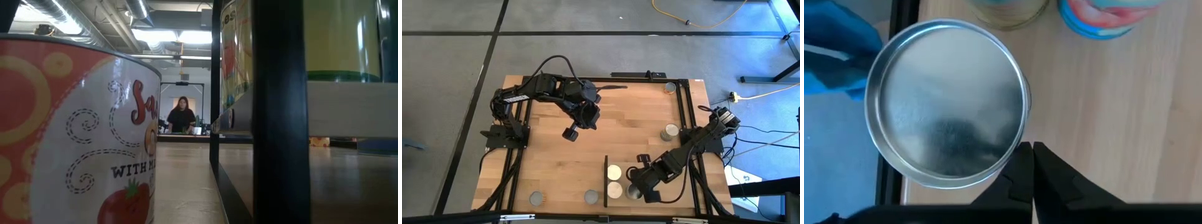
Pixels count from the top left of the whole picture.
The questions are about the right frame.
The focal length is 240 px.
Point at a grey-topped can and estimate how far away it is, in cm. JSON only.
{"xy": [948, 101], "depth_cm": 10.6}
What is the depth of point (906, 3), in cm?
23.3
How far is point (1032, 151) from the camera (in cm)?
9.2
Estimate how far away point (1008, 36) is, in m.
0.187
